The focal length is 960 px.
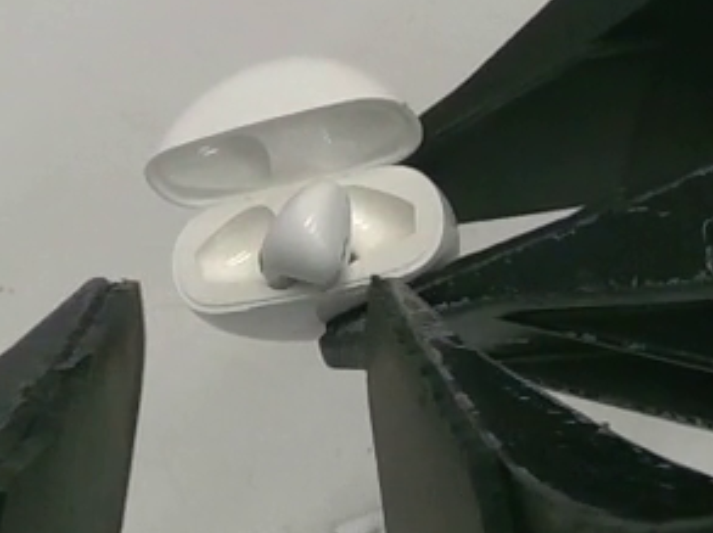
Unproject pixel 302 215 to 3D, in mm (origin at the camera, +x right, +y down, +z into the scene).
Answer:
(-9, -8, 151)

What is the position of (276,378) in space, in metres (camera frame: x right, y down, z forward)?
(-0.033, 0.045, 0.391)

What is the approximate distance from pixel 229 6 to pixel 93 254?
15.4 cm

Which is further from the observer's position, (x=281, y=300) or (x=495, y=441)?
(x=281, y=300)

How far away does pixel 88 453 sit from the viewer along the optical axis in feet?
0.356

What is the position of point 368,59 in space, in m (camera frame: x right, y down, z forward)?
(0.005, -0.100, 0.458)

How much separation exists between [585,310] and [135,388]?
0.070 metres

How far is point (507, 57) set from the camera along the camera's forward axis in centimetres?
15.3

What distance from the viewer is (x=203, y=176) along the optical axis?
0.533 ft

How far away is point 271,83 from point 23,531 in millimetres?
91

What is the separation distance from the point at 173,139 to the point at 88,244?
0.979 feet

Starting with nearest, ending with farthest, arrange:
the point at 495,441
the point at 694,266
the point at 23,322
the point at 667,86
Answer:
the point at 495,441 → the point at 694,266 → the point at 667,86 → the point at 23,322

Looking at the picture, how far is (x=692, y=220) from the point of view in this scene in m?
0.124

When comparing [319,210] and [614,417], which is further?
[614,417]

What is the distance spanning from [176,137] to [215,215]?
0.016m

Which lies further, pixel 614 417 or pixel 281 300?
pixel 614 417

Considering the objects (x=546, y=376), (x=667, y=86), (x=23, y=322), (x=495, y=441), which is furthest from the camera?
(x=23, y=322)

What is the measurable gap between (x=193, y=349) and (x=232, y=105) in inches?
10.31

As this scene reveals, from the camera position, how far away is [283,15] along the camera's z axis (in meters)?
0.482

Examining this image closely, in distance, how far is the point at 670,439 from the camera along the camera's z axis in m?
0.352

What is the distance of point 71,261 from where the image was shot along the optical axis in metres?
0.438

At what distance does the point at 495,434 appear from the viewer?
8.9 cm

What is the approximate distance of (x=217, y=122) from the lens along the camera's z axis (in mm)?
155
